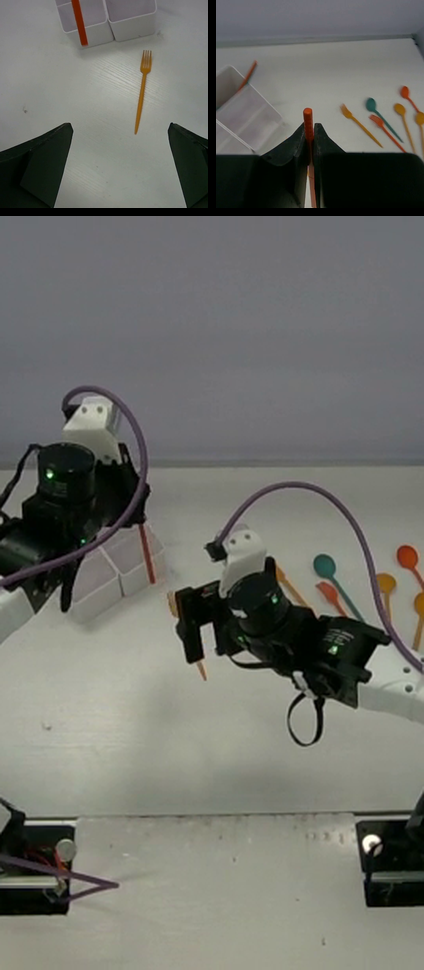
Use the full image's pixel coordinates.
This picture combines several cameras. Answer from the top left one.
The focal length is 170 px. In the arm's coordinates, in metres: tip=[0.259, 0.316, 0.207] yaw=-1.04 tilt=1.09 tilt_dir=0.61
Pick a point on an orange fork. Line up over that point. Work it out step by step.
Orange fork: pixel (141, 97)
Going straight down, the gripper lands at: (136, 136)
Error right in the image ≈ 0.012 m
Error up in the image ≈ 0.078 m
Image right, in the arm's axes = (cos(yaw), sin(yaw)) = (cos(-1.04), sin(-1.04)) = (0.506, -0.862)
Image up, in the arm's axes = (-sin(yaw), cos(yaw)) = (0.862, 0.506)
Move = error right × image right + error up × image up = 0.012 × (0.506, -0.862) + 0.078 × (0.862, 0.506) = (0.073, 0.029) m
New position = tip + move = (0.259, 0.316) + (0.073, 0.029) = (0.332, 0.345) m
Distance to move = √(0.073² + 0.029²) = 0.079 m
Lined up to begin with (within 0.02 m)? 0.079 ≥ 0.02, so no
